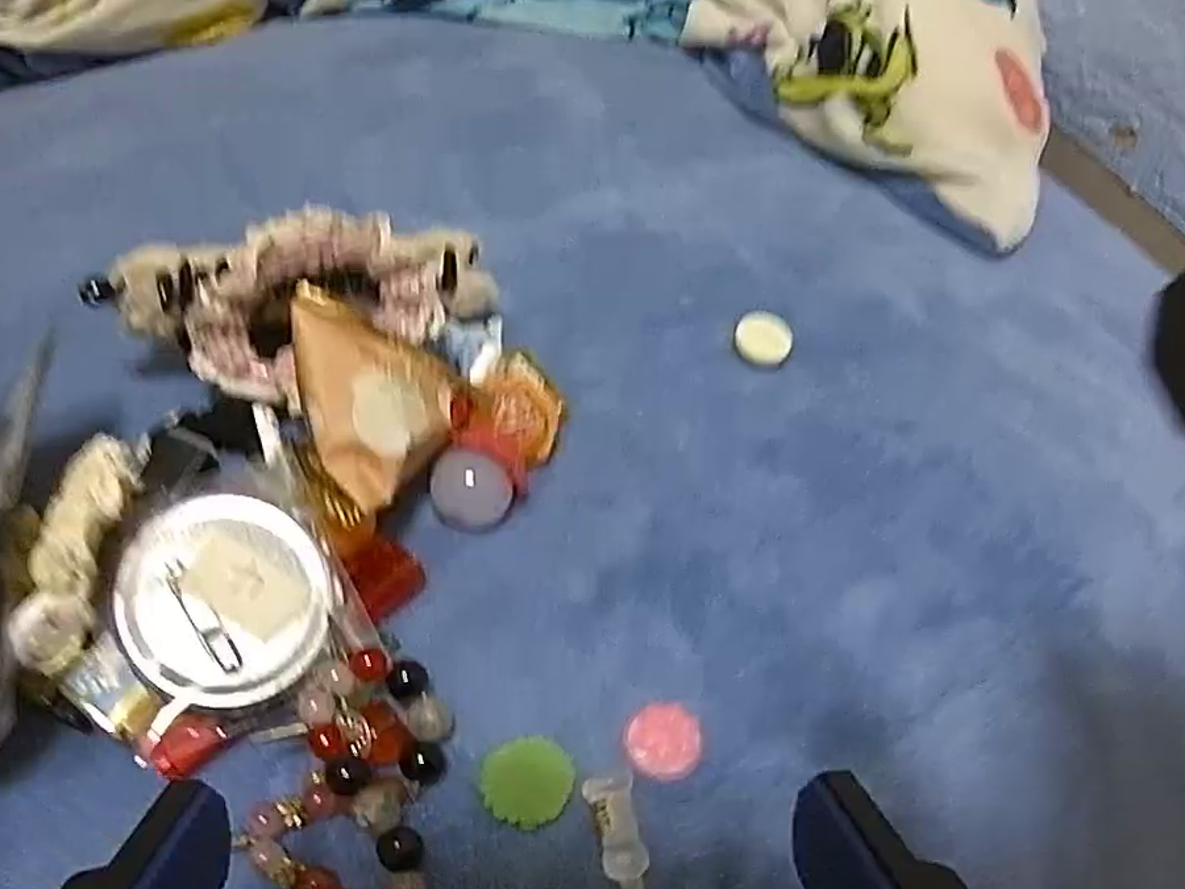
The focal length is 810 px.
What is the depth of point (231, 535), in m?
0.182
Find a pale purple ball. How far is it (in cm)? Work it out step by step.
Position in the image: (470, 489)
Edge pixels: (428, 484), (516, 497)
Span in pixels = √((516 − 428)² + (497 − 484)²) = 89 px
True span ≈ 2.4 cm
Depth = focal length × true span / span in pixels = 810 × 2.4 / 89 = 21.8 cm
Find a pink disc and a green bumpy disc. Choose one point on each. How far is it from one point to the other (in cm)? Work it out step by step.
Pink disc: pixel (661, 739), depth ≈ 18.0 cm
Green bumpy disc: pixel (524, 782), depth ≈ 17.3 cm
Offset in the image plane ≈ 3.2 cm
Depth offset = 18.0 − 17.3 = 0.7 cm
Straight-line distance = √(offset in the image plane² + depth offset²) = √(3.2² + 0.7²) = 3.3 cm
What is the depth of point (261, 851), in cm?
16.2
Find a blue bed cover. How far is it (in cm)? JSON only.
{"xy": [861, 538], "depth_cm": 21.9}
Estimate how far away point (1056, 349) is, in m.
0.283
